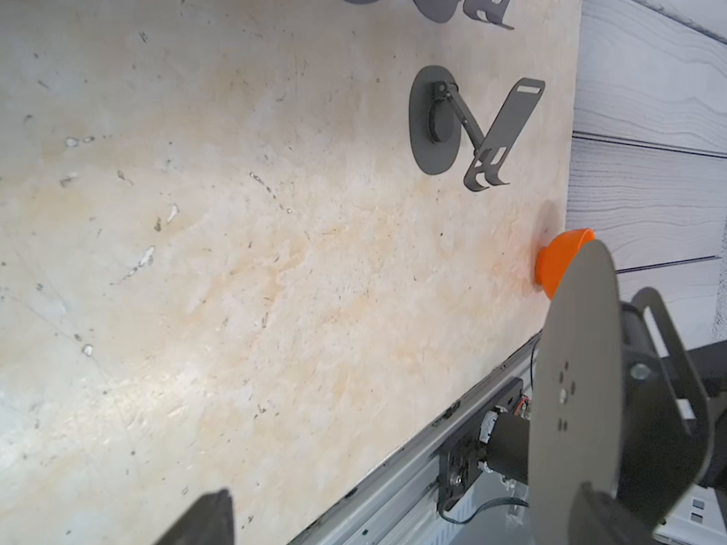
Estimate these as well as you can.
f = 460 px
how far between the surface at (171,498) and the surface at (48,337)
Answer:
About 10.1 cm.
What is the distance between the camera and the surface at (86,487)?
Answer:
About 21.0 cm.
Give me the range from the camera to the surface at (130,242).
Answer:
About 20.6 cm.
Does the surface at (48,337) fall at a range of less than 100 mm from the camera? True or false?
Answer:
False.
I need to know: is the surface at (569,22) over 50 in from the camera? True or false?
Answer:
False.
